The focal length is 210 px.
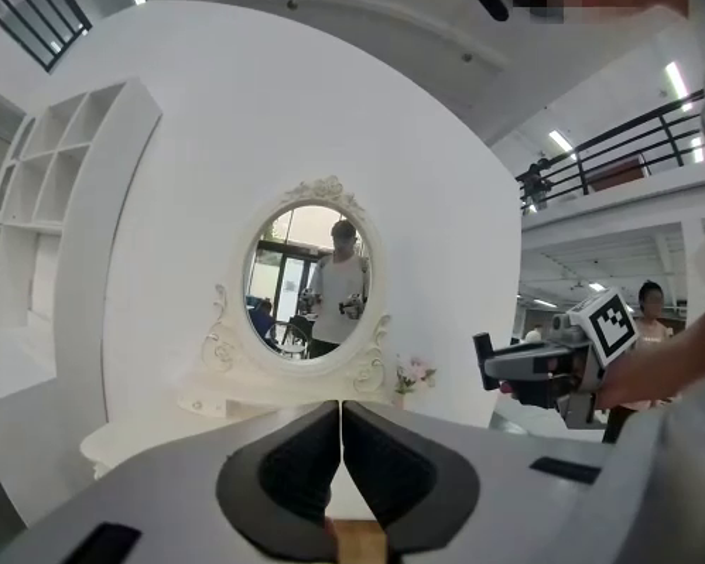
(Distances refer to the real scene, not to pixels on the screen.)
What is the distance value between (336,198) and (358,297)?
358 mm

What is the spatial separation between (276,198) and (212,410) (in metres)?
0.72

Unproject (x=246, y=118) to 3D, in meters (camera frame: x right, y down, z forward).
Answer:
(-0.418, -0.675, 0.699)

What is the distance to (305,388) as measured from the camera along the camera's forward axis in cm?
67.3

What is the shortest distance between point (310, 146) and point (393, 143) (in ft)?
1.17

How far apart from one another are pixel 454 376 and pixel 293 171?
1.05m

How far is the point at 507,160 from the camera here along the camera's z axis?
422.7 cm

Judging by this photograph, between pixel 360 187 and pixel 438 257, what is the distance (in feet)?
1.37

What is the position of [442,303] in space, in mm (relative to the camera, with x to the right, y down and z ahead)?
(372, 84, 839)

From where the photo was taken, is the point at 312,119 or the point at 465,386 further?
the point at 465,386

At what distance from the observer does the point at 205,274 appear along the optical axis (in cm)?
63.0

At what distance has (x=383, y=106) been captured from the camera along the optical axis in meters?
0.85

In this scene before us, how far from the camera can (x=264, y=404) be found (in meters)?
0.54

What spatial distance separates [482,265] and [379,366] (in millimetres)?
667

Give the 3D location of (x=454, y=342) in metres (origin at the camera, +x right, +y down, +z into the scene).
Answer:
(0.436, 0.254, 0.843)

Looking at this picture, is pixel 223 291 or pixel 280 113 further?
pixel 280 113

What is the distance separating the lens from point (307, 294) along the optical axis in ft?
2.42

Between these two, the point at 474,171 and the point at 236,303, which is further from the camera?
the point at 474,171

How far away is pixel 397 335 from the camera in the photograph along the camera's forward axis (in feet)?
2.54

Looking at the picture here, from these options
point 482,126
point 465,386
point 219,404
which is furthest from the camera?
point 482,126

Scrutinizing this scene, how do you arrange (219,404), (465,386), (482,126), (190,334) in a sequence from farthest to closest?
(482,126)
(465,386)
(190,334)
(219,404)

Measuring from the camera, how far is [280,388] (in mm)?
654

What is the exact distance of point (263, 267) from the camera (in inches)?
27.70
